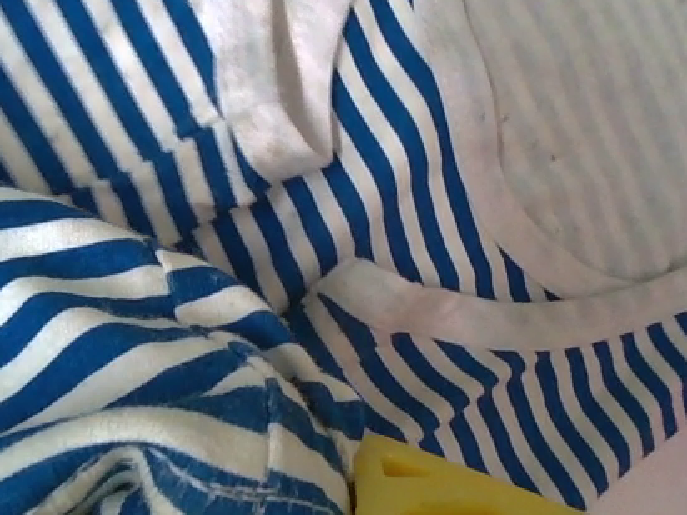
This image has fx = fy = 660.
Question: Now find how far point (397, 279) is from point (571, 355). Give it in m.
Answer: Approx. 0.058 meters

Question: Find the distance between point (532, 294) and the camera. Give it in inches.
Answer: Approx. 7.2 inches

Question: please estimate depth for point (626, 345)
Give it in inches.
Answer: Approx. 7.5 inches

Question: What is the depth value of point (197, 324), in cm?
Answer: Approx. 8.4 centimeters

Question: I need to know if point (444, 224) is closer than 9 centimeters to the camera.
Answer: No

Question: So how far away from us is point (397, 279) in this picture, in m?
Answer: Approx. 0.163 meters

